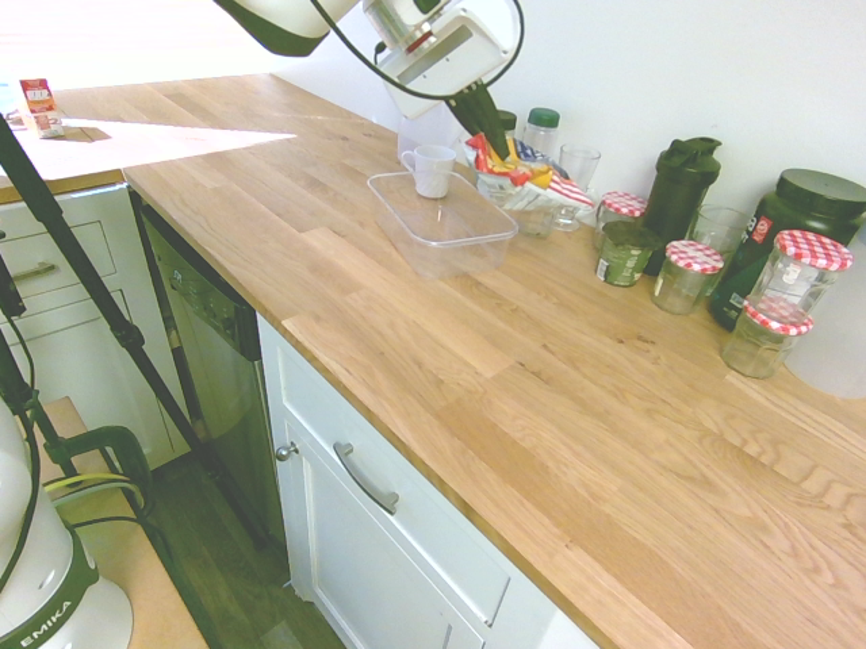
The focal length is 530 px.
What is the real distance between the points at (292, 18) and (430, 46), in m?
0.164
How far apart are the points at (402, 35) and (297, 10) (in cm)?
12.6
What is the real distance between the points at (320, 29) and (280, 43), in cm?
4.1
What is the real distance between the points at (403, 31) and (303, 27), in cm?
11.5
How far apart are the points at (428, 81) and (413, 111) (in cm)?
5.8
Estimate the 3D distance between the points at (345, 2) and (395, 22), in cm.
7.9
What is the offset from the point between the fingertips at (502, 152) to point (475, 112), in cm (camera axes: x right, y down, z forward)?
-3.7, -3.5, -3.5
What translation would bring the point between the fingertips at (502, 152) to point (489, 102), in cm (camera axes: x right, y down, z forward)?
-2.1, -4.8, -3.6
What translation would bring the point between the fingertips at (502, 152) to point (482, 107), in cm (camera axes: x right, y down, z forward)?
-3.0, -3.9, -4.3
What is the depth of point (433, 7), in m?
0.542
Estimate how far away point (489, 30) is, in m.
0.538
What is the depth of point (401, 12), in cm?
56.2
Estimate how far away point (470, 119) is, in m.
0.652
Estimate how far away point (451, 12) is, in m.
0.544
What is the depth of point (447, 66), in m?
0.605
